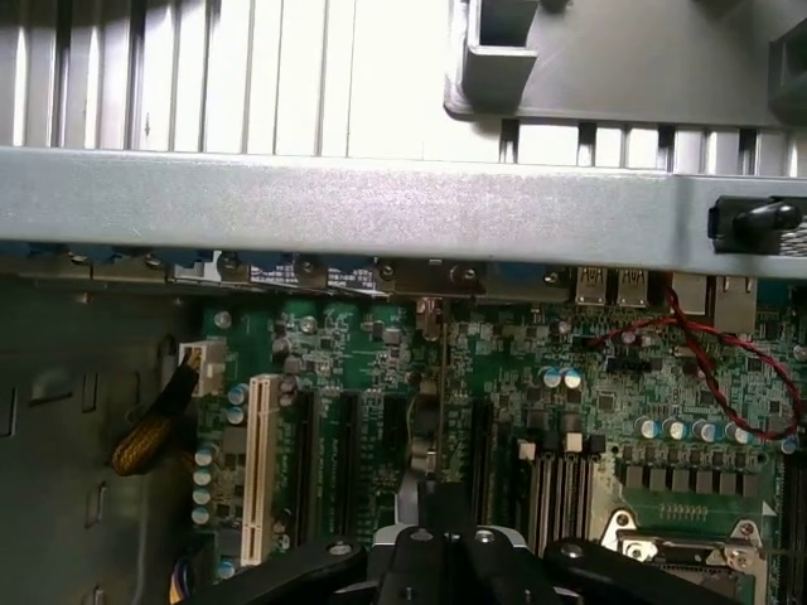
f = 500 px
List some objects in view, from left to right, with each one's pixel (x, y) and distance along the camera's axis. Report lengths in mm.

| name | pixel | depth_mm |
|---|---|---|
| green motherboard | [550, 434] | 217 |
| gray plastic tray | [690, 62] | 244 |

